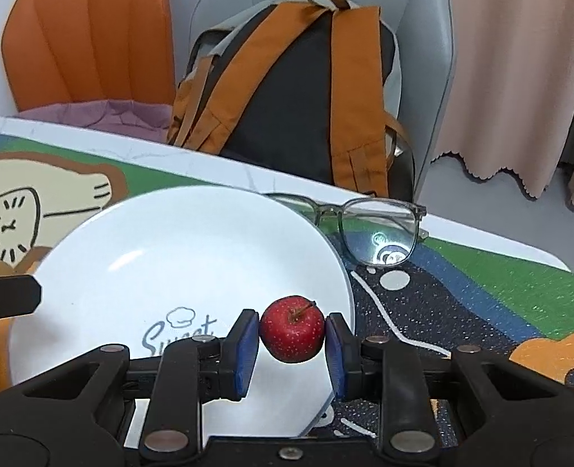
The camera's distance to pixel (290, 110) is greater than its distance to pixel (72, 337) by three hundred millimetres.
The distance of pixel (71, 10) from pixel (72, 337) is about nine hundred sixty-two millimetres.
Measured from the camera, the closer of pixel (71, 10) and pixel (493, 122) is pixel (71, 10).
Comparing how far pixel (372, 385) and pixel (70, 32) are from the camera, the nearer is pixel (372, 385).
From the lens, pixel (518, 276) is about two hundred seventy-two millimetres away.
